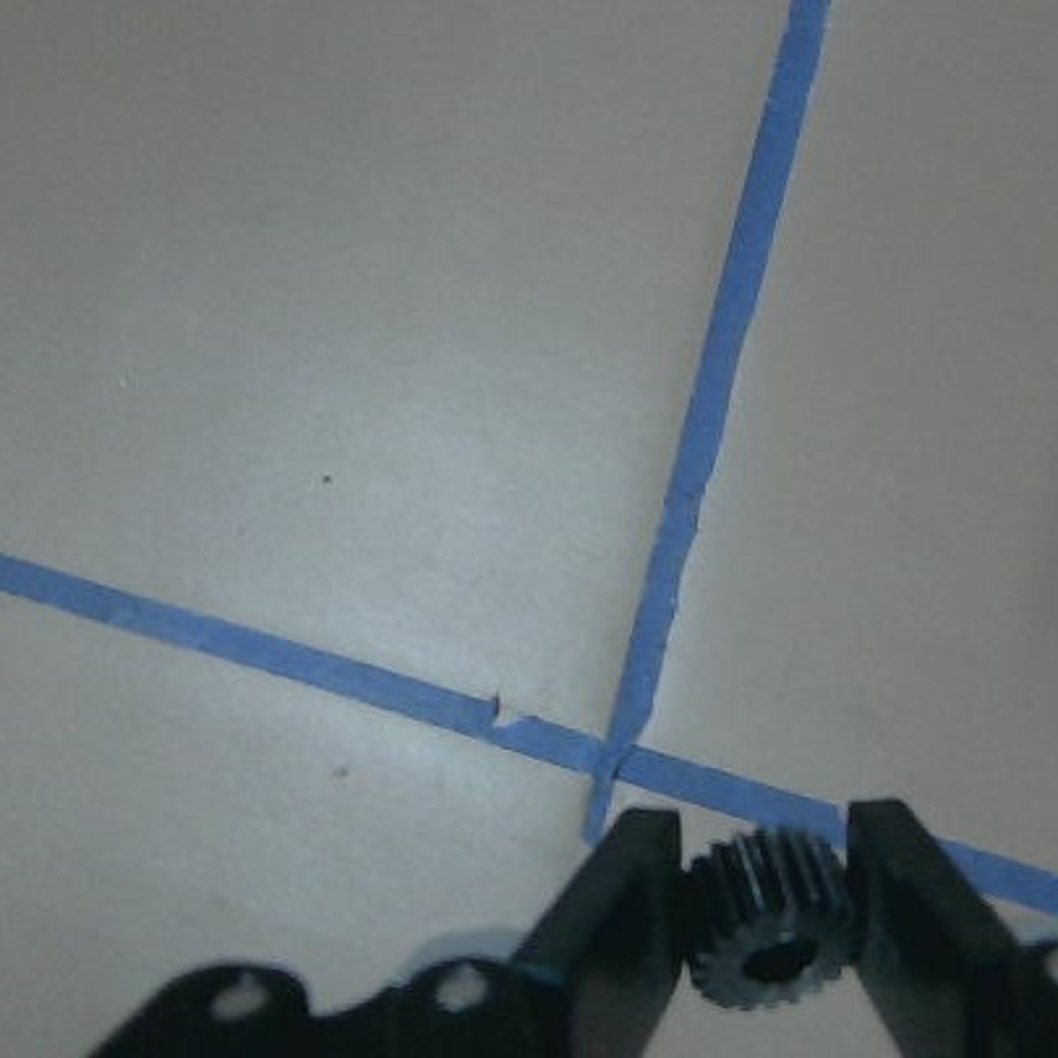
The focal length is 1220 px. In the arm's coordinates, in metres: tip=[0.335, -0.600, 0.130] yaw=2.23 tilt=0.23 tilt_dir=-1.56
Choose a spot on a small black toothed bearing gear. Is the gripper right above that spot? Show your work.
Small black toothed bearing gear: at (761, 923)
Where the gripper would land: (822, 681)
Gap right in the image ≈ 0.004 m
Gap up in the image ≈ 0.004 m
Image right, in the arm's axes = (cos(yaw), sin(yaw)) = (cos(2.23), sin(2.23)) = (-0.612, 0.790)
Image up, in the arm's axes = (-sin(yaw), cos(yaw)) = (-0.790, -0.612)
Move = gap right * image right + gap up * image up = 0.004 * (-0.612, 0.790) + 0.004 * (-0.790, -0.612) = (-0.006, 0.001) m
Target = tip + move = (0.335, -0.600) + (-0.006, 0.001) = (0.329, -0.599) m
Distance to move = sqrt((-0.006)^2 + 0.001^2) = 0.006 m
Lined up (within 0.02 m)? 0.006 < 0.02, so yes
